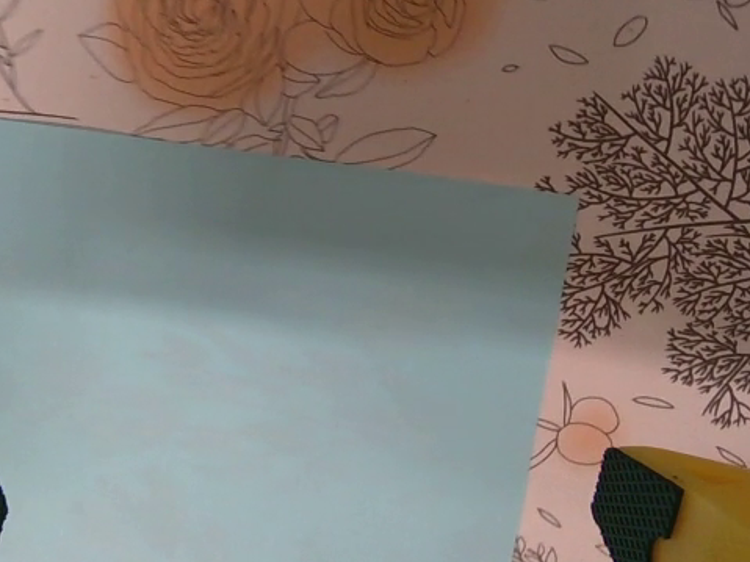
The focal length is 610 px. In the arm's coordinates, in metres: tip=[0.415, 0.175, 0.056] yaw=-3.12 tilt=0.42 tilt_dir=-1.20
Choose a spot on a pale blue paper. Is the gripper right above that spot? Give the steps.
Pale blue paper: at (245, 376)
Going straight down, the gripper lands at: (325, 400)
Gap right in the image ≈ -0.018 m
Gap up in the image ≈ 0.004 m
Image right, in the arm's axes = (cos(yaw), sin(yaw)) = (cos(-3.12), sin(-3.12)) = (-1.000, -0.022)
Image up, in the arm's axes = (-sin(yaw), cos(yaw)) = (0.022, -1.000)
Move = gap right · image right + gap up · image up = -0.018 · (-1.000, -0.022) + 0.004 · (0.022, -1.000) = (0.018, -0.004) m
New position = tip + move = (0.415, 0.175) + (0.018, -0.004) = (0.433, 0.171) m
Distance to move = √(0.018² + (-0.004)²) = 0.018 m
Lined up (within 0.02 m)? 0.018 < 0.02, so yes
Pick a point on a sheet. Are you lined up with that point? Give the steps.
Sheet: at (567, 32)
Going straight down, the gripper lands at: (325, 400)
Gap right in the image ≈ 0.050 m
Gap up in the image ≈ 0.076 m
Image right, in the arm's axes = (cos(yaw), sin(yaw)) = (cos(-3.12), sin(-3.12)) = (-1.000, -0.022)
Image up, in the arm's axes = (-sin(yaw), cos(yaw)) = (0.022, -1.000)
Move = gap right · image right + gap up · image up = 0.050 · (-1.000, -0.022) + 0.076 · (0.022, -1.000) = (-0.048, -0.077) m
New position = tip + move = (0.415, 0.175) + (-0.048, -0.077) = (0.367, 0.098) m
Distance to move = √((-0.048)² + (-0.077)²) = 0.091 m
Lined up (within 0.02 m)? 0.091 ≥ 0.02, so no
